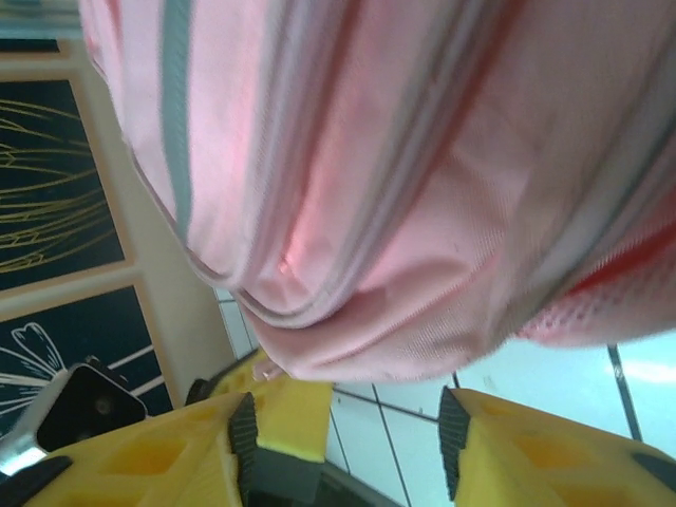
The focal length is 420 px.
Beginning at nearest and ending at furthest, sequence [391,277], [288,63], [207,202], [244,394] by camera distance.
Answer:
[244,394], [288,63], [391,277], [207,202]

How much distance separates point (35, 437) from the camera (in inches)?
6.21

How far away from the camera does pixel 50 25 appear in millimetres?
648

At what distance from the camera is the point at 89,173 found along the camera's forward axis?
66.8cm

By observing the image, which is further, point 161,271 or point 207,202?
point 161,271

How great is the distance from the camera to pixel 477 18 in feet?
0.280

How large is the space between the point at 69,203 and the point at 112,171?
0.083 meters

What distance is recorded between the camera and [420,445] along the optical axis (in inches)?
12.24

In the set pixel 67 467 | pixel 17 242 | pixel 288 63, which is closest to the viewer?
pixel 67 467

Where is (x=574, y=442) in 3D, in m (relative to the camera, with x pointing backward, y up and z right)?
(-0.067, -0.030, 0.038)

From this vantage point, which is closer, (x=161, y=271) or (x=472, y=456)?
(x=472, y=456)

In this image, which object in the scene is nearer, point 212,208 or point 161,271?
point 212,208

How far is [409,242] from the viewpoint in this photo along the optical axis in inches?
4.78

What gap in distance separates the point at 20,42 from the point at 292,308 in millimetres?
766

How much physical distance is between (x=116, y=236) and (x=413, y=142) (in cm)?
68.5

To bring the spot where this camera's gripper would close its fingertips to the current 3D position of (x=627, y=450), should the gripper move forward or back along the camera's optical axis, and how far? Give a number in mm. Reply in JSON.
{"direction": "back", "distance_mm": 31}

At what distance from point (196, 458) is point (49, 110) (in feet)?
2.551

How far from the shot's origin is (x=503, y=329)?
0.102 metres

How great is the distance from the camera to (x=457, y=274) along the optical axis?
0.111m

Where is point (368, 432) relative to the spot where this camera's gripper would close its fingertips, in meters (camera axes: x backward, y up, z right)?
(-0.282, -0.123, 0.025)

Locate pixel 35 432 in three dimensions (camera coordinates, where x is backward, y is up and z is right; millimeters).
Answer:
(-159, -67, -116)

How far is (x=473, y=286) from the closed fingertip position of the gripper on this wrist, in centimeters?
4.5

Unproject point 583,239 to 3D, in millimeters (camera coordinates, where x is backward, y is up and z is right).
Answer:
(-86, 4, 51)

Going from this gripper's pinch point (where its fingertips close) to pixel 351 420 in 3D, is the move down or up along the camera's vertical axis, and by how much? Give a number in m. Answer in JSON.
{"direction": "down", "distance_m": 0.121}

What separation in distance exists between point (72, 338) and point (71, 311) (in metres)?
0.042

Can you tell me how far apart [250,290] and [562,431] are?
132 mm

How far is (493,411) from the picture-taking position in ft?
0.252
